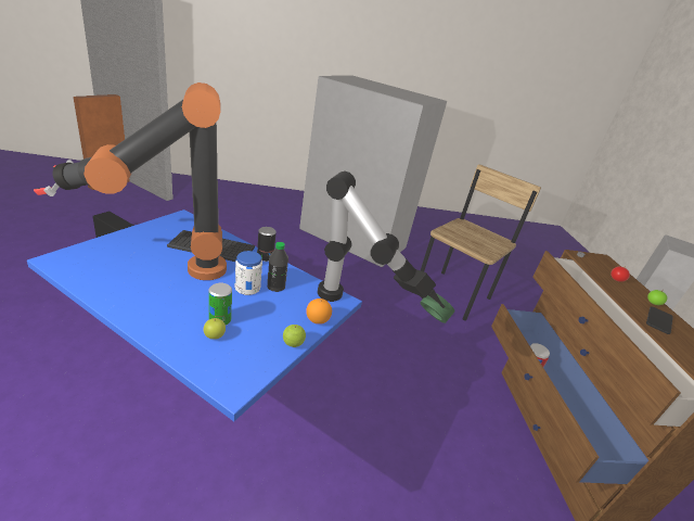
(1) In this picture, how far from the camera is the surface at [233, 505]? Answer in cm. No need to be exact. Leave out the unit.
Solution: 145
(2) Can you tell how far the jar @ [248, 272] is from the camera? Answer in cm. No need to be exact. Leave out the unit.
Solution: 134
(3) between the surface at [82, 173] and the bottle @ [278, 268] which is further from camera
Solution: bottle @ [278, 268]
